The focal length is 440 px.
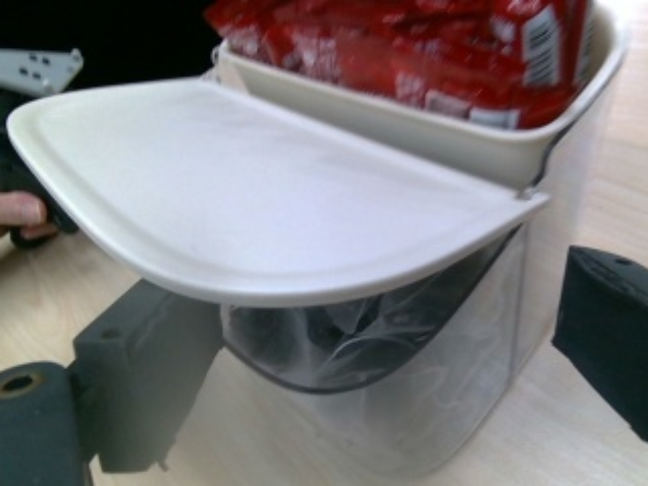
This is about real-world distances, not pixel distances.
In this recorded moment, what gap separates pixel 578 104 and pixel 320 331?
9.9cm

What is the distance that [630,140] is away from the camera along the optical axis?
0.895ft

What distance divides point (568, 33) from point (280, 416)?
0.205 meters

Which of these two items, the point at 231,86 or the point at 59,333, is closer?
the point at 231,86

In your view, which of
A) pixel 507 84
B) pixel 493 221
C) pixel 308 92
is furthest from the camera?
pixel 308 92

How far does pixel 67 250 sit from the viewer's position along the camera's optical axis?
14.94 inches

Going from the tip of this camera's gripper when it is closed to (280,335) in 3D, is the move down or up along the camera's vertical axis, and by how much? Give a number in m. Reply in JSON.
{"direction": "down", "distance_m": 0.025}

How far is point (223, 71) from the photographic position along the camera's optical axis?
200mm

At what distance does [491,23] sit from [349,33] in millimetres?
45

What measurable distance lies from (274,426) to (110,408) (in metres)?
0.170

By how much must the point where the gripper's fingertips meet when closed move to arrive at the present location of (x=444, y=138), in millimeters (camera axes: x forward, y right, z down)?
(13, 19, -36)

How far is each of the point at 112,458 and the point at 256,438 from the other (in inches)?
6.46

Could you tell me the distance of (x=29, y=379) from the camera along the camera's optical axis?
0.215 feet

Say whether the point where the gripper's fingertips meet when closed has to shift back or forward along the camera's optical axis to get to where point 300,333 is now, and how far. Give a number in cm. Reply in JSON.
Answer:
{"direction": "forward", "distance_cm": 3.6}

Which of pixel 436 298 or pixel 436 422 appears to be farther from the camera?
pixel 436 422

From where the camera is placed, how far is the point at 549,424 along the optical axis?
0.609ft

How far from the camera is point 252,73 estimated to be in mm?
184

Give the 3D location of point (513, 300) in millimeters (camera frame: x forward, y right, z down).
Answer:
(144, 63, 19)

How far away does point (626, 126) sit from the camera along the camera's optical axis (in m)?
0.281

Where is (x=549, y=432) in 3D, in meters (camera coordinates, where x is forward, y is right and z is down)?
(0.184, 0.097, 0.082)

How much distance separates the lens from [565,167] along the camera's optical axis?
11.8 centimetres

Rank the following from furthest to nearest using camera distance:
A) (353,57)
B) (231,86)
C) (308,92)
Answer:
(231,86) → (308,92) → (353,57)

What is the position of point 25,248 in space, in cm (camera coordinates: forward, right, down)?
(39.5, -25.8, 0.4)

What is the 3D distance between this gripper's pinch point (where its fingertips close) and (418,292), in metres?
0.023

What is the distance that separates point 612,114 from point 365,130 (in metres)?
0.239

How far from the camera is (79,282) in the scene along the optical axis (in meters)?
0.346
